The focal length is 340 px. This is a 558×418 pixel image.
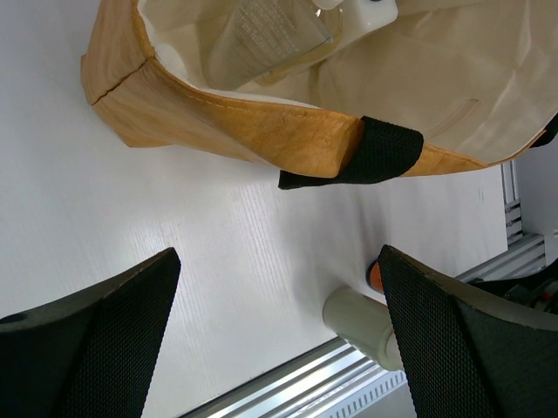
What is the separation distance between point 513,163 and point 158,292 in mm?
788

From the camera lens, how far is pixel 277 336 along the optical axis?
473 mm

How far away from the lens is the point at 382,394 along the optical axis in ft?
1.88

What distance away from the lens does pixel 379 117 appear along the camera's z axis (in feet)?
1.14

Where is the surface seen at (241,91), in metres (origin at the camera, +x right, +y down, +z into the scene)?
(-0.041, -0.150, 0.413)

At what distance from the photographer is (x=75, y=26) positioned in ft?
1.11

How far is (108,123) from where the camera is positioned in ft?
1.12

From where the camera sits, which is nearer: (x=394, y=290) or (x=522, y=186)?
(x=394, y=290)

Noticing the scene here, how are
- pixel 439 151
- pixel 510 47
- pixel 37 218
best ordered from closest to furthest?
1. pixel 439 151
2. pixel 510 47
3. pixel 37 218

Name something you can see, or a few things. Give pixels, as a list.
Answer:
- clear bottle [280, 35]

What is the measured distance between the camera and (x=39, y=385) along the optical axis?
66 millimetres

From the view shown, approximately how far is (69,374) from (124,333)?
25mm

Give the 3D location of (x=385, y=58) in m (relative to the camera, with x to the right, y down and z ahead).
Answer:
(0.114, -0.162, 0.348)

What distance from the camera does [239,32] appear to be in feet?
0.96

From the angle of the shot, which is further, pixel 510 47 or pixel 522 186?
pixel 522 186

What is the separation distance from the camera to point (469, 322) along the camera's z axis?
7.8cm

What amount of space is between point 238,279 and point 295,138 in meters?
0.31

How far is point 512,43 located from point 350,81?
17.2cm
